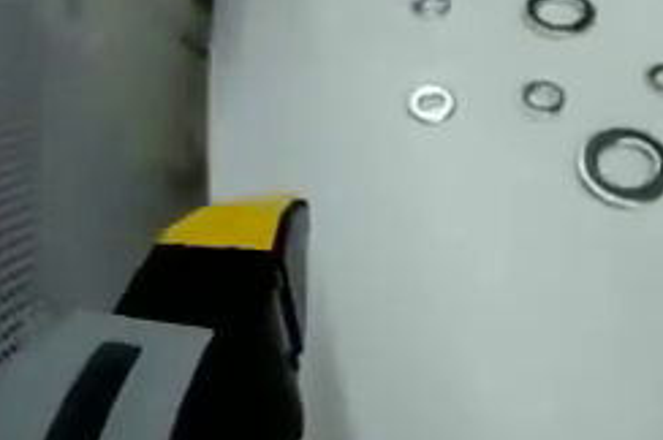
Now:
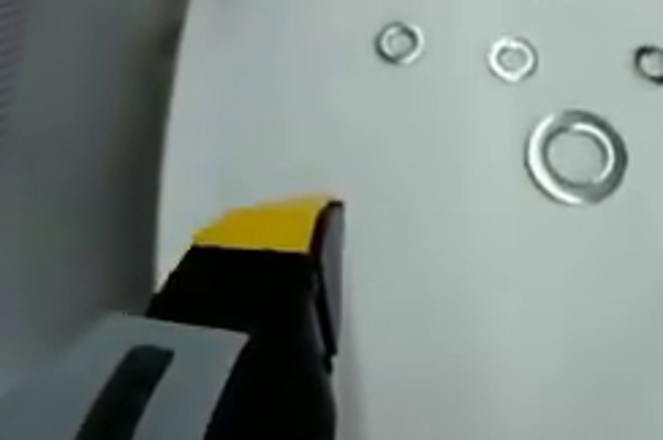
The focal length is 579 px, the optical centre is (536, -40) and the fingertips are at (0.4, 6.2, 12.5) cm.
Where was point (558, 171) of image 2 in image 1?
[610, 181]
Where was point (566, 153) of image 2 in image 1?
[615, 164]
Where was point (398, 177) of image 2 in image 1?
[460, 217]
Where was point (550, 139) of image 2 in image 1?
[597, 156]
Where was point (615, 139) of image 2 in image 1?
[657, 146]
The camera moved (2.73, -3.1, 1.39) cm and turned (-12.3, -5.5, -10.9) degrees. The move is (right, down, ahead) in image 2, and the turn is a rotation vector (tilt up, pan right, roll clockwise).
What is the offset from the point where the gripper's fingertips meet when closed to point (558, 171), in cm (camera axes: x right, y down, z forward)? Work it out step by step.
Match in image 1: (610, 181)
Lens distortion: large, but it mostly cancels out here
Without the rotation = (610, 181) rotated by (12.3, 5.5, 10.9) degrees = (631, 64)
Disparity in y = 64 − 171 = -107 px
Pixels from centre = 64 − (-40) = 104 px
Depth = (focal length × move down − pixels from centre × move ahead) ÷ disparity = (579 × (-3.1) − 104 × 1.39) ÷ (-107) = (-1794.9 − 144.56) ÷ (-107) = -1939.46 ÷ (-107) = 18.1 cm
Right of the camera ≈ 0.7 cm
Down from the camera ≈ 6.9 cm
From the fingertips = (right, down, depth) − fingertips = (0.7, 6.9, 18.1) − (0.4, 6.2, 12.5) = (0.3, 0.7, 5.6) cm
Is that point where the fingertips would close? no
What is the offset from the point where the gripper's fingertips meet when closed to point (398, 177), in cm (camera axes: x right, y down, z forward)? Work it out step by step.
Match in image 1: (460, 217)
Lens distortion: large, but it mostly cancels out here
Without the rotation = (460, 217) rotated by (12.3, 5.5, 10.9) degrees = (487, 66)
Disparity in y = 66 − 177 = -111 px
Pixels from centre = 66 − (-40) = 106 px
Depth = (focal length × move down − pixels from centre × move ahead) ÷ disparity = (579 × (-3.1) − 106 × 1.39) ÷ (-111) = (-1794.9 − 147.34) ÷ (-111) = -1942.24 ÷ (-111) = 17.5 cm
Right of the camera ≈ -4.5 cm
Down from the camera ≈ 7.1 cm
From the fingertips = (right, down, depth) − fingertips = (-4.5, 7.1, 17.5) − (0.4, 6.2, 12.5) = (-4.9, 0.9, 5.0) cm
Is that point where the fingertips would close? no
